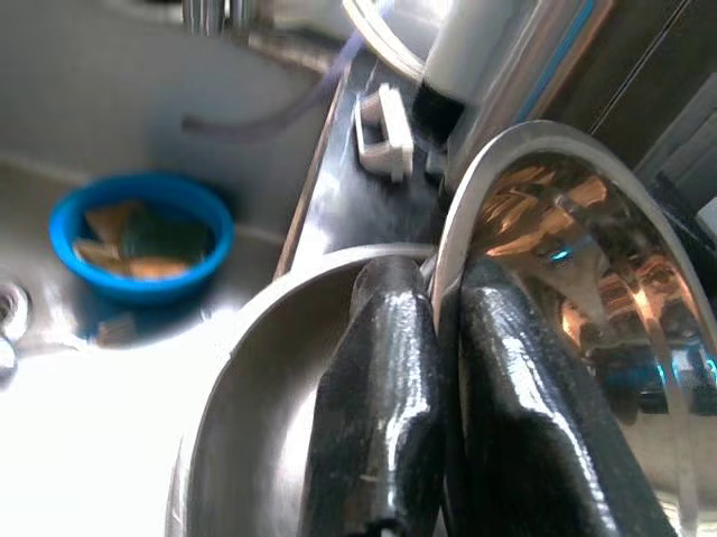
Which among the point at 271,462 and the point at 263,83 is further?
the point at 263,83

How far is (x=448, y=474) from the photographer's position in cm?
6.6

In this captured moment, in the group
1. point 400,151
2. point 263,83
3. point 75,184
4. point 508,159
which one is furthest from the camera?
point 75,184

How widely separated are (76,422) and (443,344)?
36.0 centimetres

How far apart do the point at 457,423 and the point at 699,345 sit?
5.76 inches

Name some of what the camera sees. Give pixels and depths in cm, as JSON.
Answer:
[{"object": "small steel bowl", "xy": [571, 257], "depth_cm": 16.9}, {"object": "larger steel bowl", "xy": [241, 382], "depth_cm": 12.6}]

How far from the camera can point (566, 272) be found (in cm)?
17.0

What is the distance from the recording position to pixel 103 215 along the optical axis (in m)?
0.442

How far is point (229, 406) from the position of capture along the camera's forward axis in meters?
0.119

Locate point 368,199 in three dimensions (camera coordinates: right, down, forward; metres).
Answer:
(0.007, -0.036, 0.252)

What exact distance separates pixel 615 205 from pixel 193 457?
0.158m

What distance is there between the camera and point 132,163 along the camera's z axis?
475 millimetres

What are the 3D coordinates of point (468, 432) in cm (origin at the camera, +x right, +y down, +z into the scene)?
(1.7, 2.5, 6.6)

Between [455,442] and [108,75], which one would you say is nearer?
[455,442]

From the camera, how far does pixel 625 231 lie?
0.539 ft

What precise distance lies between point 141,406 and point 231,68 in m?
0.300

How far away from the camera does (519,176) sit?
0.133m

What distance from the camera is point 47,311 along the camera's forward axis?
38.6 cm
